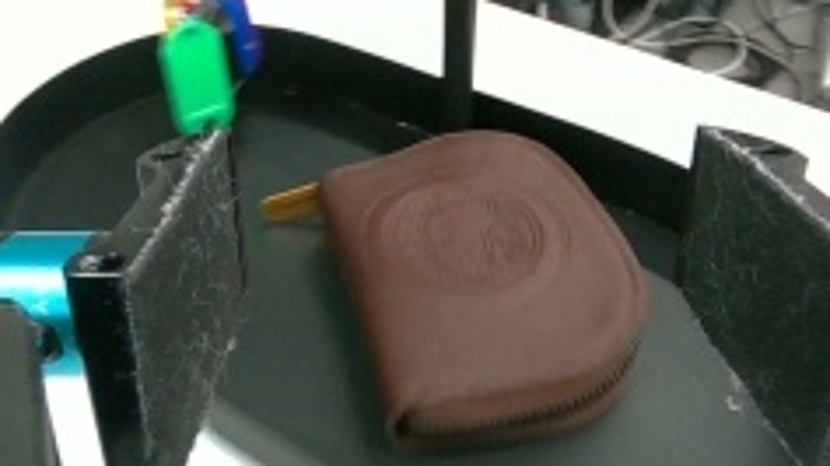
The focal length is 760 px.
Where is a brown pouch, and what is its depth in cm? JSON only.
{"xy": [492, 271], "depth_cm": 22.4}
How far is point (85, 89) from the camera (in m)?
0.32
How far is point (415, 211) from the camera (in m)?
0.24
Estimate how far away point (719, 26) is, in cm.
150.8
